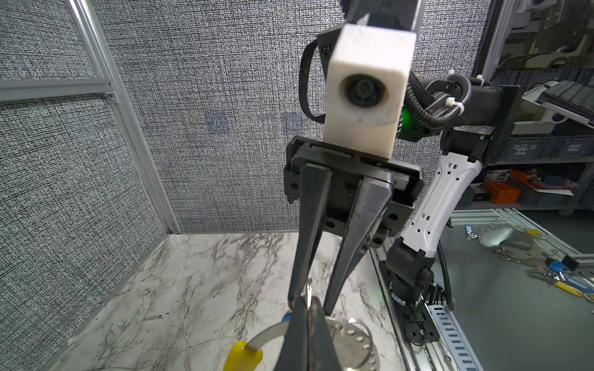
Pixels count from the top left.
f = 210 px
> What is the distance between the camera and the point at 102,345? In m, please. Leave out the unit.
0.448
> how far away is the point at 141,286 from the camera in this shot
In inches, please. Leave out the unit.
22.5
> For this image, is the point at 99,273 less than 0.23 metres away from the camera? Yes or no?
No
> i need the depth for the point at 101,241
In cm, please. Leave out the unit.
57.0
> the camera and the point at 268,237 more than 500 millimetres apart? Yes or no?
Yes
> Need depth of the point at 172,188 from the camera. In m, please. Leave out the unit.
0.751
